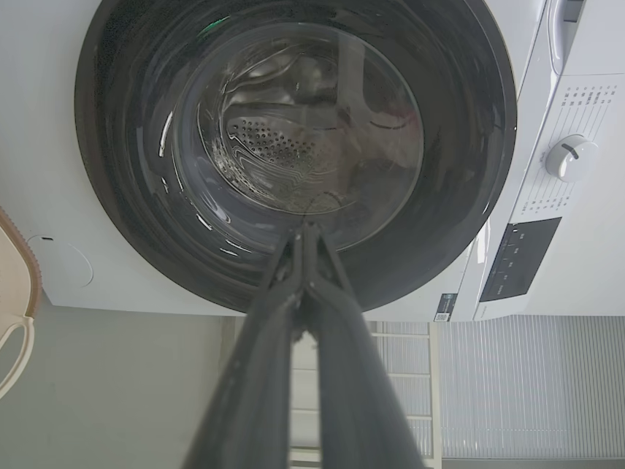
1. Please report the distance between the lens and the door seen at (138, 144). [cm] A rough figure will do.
42
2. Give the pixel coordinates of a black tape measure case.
no black tape measure case in this image
